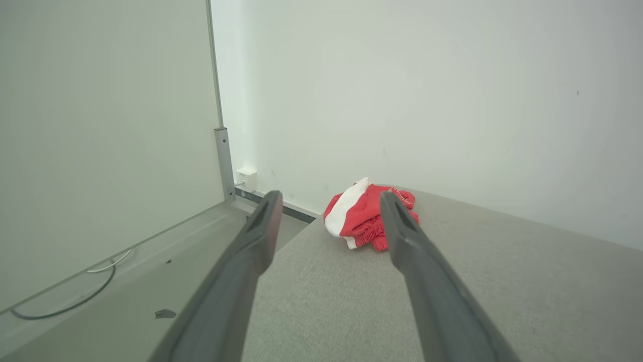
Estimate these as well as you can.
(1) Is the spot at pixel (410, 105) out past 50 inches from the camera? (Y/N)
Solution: N
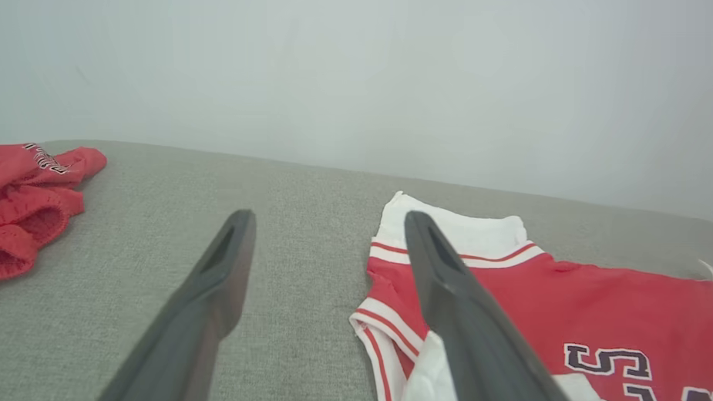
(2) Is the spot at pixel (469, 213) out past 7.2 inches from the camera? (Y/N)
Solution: Y
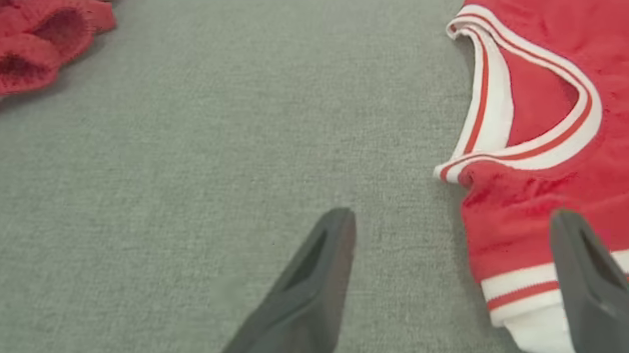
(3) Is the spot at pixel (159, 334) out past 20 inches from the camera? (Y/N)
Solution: N
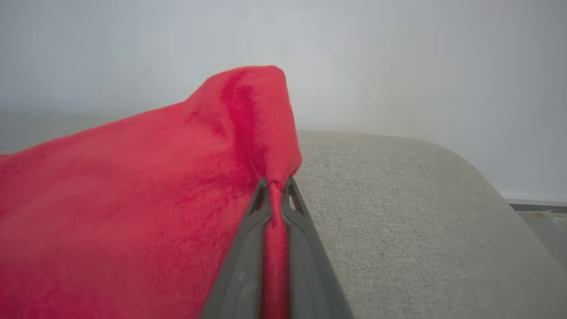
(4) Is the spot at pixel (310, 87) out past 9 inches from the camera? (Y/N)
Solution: Y
